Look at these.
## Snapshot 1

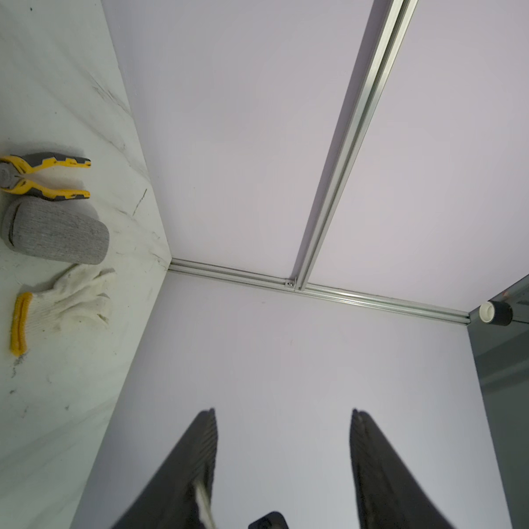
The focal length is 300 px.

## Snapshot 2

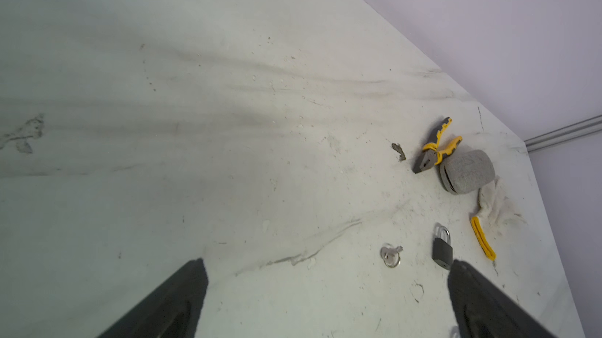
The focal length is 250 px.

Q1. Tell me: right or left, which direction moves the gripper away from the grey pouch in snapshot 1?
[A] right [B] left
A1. A

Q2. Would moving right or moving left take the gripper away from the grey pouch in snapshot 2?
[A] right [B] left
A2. B

